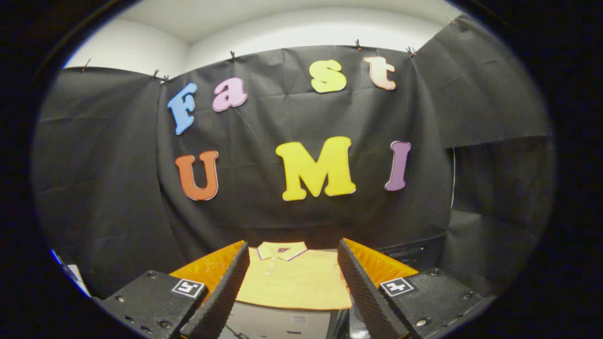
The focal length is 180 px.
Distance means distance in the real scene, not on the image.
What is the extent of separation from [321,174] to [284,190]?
0.192 meters

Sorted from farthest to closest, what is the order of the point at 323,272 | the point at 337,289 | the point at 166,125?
the point at 166,125
the point at 323,272
the point at 337,289

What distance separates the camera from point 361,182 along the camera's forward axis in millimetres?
798

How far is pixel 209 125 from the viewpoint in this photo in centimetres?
83.0

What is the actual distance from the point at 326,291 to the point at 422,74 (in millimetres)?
1146

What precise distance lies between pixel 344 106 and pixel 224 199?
0.803 meters

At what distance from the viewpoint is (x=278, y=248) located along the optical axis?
531mm

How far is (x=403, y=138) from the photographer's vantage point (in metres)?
0.754

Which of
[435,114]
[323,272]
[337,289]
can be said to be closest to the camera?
[337,289]

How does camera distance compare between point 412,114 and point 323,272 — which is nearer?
point 323,272

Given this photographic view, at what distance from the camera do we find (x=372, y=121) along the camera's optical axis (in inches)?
29.56

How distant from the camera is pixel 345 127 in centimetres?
77.2

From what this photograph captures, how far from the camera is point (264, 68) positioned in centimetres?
80.5

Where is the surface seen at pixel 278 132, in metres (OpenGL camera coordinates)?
(-0.103, 0.196, -0.791)

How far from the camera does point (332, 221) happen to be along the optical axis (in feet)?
2.731

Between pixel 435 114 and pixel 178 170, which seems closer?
pixel 435 114

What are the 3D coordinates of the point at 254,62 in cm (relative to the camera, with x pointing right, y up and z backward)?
(-26.0, 70.6, -81.3)

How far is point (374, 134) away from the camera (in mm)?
768

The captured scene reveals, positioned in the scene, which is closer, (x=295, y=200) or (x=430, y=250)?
(x=430, y=250)

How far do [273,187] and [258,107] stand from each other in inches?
17.73

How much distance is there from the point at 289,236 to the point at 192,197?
60.2cm

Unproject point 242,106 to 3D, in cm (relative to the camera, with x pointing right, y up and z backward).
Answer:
(-29.6, 36.9, -80.9)

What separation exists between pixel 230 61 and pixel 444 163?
54.53 inches
